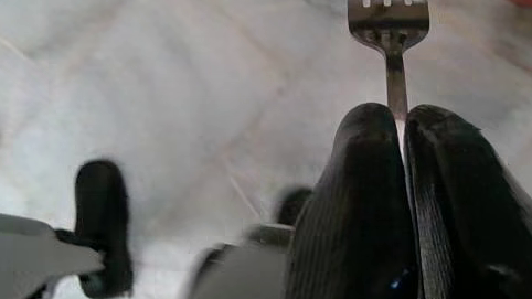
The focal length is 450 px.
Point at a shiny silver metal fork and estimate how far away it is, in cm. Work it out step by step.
Location: (391, 29)
Opposite edges: (347, 14), (427, 6)
Size in the image = √((427 - 347)² + (14 - 6)²) = 80 px
Physical size ≈ 2.2 cm
Distance from the camera = focal length × physical size / size in the image = 450 × 2.2 / 80 = 12.4 cm
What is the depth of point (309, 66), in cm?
66.6
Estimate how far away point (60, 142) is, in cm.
66.5
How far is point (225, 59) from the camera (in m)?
0.671
